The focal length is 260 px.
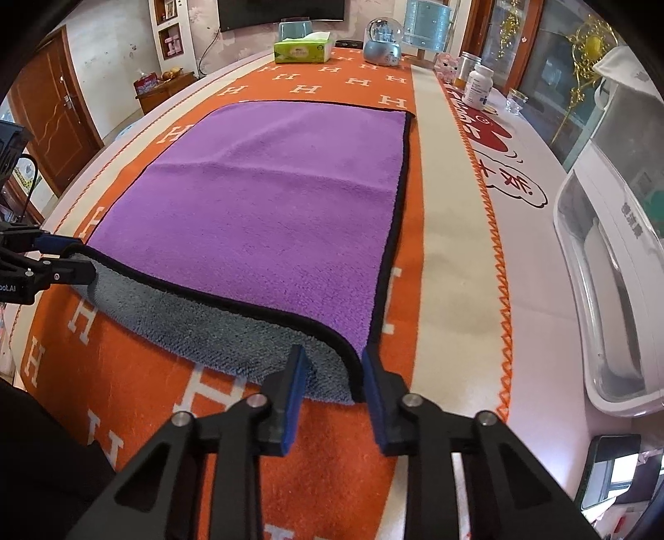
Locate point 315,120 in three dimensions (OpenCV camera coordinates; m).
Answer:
(-0.022, -0.199, 0.260)

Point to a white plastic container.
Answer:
(614,299)

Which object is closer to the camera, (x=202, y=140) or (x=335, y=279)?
(x=335, y=279)

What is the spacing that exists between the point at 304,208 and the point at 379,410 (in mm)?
153

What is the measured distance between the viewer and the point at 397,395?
0.269ft

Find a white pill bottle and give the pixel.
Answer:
(477, 87)

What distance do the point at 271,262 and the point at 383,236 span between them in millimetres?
80

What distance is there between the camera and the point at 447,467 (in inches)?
1.83

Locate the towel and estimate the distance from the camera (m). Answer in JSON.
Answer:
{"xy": [270, 200], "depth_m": 0.191}

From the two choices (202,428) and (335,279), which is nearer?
(202,428)

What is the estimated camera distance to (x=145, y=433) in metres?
0.106

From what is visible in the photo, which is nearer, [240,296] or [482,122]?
[240,296]

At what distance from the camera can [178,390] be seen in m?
0.123

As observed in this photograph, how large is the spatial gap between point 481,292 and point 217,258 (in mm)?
190

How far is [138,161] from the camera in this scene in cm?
24.0

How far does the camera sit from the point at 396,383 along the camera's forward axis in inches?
3.47

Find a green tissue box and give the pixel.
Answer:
(303, 50)

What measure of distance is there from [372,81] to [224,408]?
1.828 ft

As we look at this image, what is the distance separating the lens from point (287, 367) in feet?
0.316

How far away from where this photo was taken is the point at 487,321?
0.499ft

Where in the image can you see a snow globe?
(384, 42)

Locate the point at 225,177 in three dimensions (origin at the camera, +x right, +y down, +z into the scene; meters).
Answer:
(-0.099, -0.099, 0.205)
